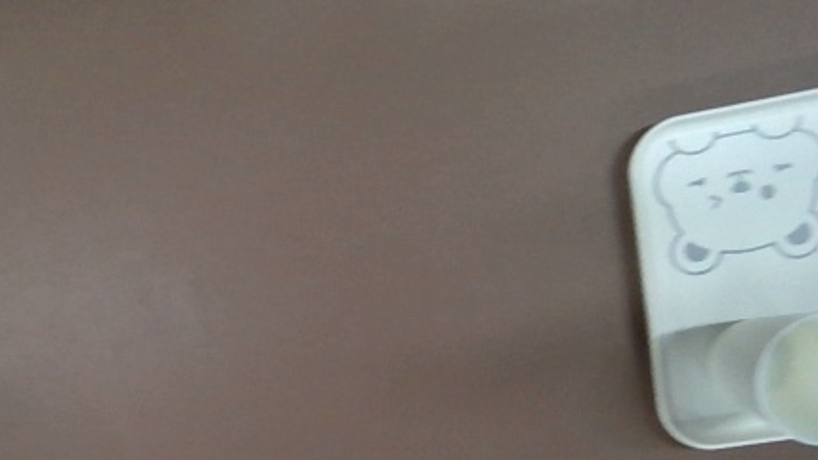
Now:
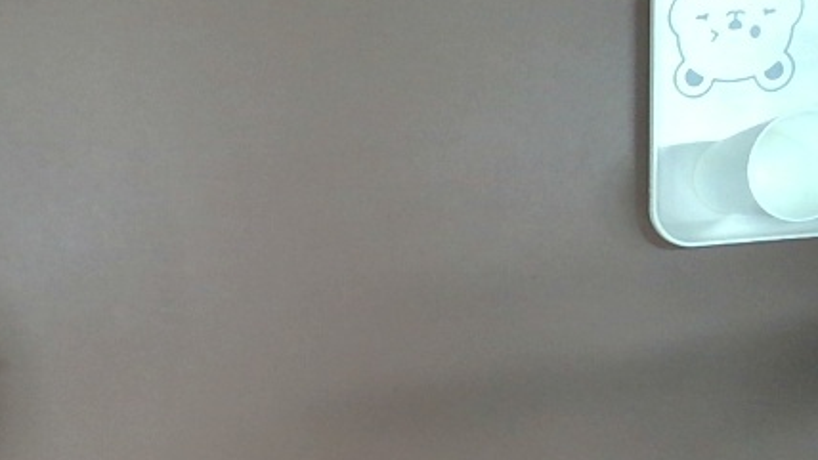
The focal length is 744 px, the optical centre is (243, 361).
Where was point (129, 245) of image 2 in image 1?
out of view
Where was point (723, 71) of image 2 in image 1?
[732, 241]
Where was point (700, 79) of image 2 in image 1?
[704, 252]
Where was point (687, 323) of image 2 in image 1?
out of view
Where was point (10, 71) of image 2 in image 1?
out of view
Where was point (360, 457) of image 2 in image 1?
out of view
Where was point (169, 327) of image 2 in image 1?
out of view
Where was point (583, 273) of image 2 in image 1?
out of view
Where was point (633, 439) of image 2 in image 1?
out of view
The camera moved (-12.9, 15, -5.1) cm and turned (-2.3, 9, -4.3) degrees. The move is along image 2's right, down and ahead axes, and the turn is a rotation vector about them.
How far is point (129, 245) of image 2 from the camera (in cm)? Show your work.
In image 1: out of view, so can't triangulate
Depth ≈ 60.5 cm
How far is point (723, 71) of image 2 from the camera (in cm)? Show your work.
In image 1: (732, 241)
Lens distortion: small
With the camera's turn undone = (732, 241) rotated by (2.3, -9, 4.3) degrees = (589, 252)
Shift in y = 252 − 71 = 181 px
Pixels from centre = 252 − 361 = -109 px
Depth = (focal length × move down − pixels from centre × move ahead) / shift = (744 × 15 − (-109) × (-5.1)) / 181 = (11160 − 555.9) / 181 = 10604.1 / 181 = 58.6 cm
